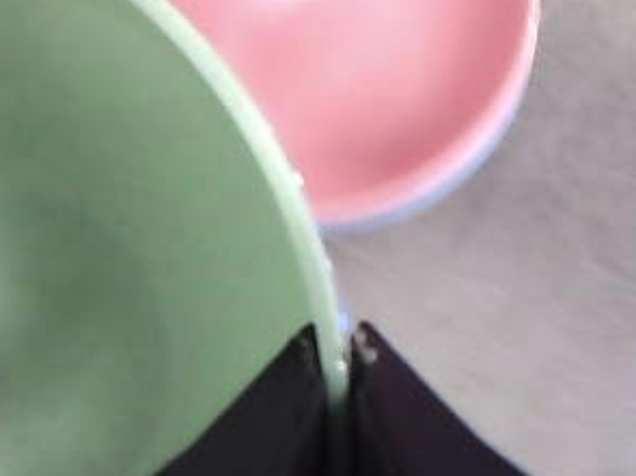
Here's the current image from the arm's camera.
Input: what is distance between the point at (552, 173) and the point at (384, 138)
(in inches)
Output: 2.9
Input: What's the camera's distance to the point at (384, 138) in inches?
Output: 15.0
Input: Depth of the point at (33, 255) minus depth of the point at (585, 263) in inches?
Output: -8.3
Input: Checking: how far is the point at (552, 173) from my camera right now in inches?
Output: 15.6
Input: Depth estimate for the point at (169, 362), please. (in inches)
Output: 7.0
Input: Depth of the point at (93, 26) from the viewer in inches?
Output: 5.9
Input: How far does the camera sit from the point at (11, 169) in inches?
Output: 6.9
